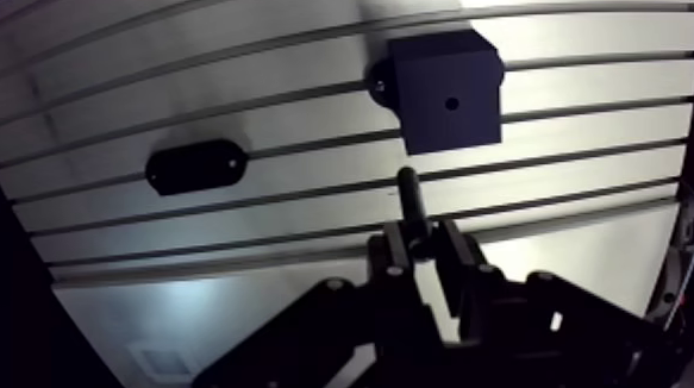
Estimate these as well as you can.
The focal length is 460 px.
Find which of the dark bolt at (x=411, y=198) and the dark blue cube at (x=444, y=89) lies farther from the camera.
The dark blue cube sits farther back.
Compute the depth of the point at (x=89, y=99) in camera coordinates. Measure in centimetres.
It's roughly 38.5 centimetres from the lens.
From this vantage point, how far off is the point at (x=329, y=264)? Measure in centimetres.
Around 48.0 centimetres.
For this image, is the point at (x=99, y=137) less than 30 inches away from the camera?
Yes.
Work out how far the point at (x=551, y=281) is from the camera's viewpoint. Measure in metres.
It's 0.128 metres away.
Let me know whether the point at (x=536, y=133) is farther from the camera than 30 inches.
No.
